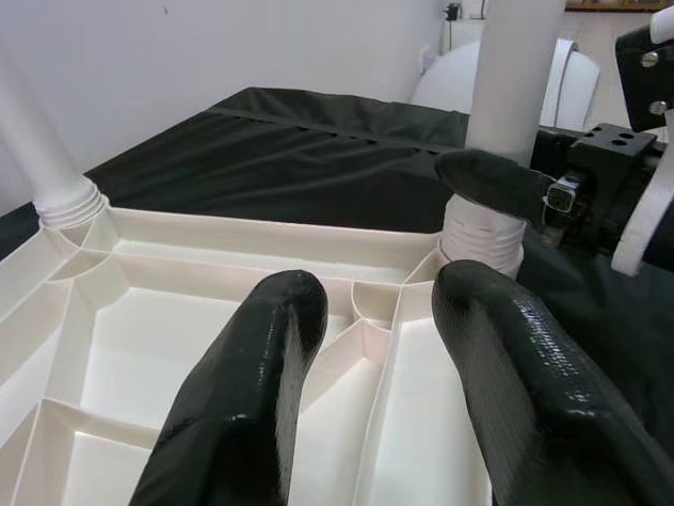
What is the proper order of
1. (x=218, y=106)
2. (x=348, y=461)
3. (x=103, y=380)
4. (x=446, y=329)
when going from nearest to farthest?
1. (x=446, y=329)
2. (x=348, y=461)
3. (x=103, y=380)
4. (x=218, y=106)

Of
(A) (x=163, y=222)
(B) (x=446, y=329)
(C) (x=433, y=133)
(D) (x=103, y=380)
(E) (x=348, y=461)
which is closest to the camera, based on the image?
(B) (x=446, y=329)

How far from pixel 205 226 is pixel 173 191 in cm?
10.7

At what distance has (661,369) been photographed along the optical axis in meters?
0.24

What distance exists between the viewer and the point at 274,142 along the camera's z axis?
52.0 cm

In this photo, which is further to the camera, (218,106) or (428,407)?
(218,106)

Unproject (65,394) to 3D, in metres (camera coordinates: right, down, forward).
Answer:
(-0.161, 0.084, 0.258)

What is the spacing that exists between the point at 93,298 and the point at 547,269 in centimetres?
32.2

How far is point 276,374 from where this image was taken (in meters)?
0.06

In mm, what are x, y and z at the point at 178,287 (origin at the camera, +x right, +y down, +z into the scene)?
(-110, 24, 304)

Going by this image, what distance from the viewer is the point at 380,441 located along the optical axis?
0.682 ft

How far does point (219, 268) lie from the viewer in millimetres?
288

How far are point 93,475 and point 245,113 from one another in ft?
1.61

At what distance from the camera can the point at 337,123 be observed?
549 mm

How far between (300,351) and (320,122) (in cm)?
51.3

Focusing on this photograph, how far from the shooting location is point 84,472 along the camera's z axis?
0.723 ft

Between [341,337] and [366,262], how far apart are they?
87 millimetres

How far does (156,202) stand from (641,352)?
40.2 centimetres

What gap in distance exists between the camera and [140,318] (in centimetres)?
29.3

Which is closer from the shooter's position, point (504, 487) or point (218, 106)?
point (504, 487)

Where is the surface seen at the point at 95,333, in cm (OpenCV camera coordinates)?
(-16.2, 5.4, 29.1)

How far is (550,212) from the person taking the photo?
208 mm

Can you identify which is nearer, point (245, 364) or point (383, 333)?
point (245, 364)
